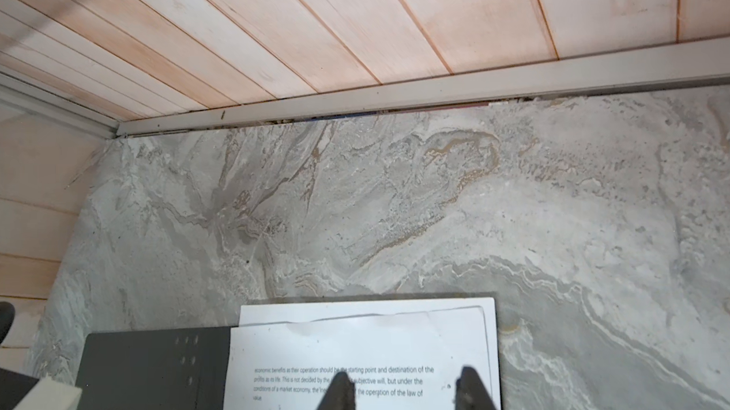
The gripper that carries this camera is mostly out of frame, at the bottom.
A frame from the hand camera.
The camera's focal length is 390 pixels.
**Question:** Fingertips: closer than 3 in to the paper near [403, 354]? Yes or no?
**Answer:** no

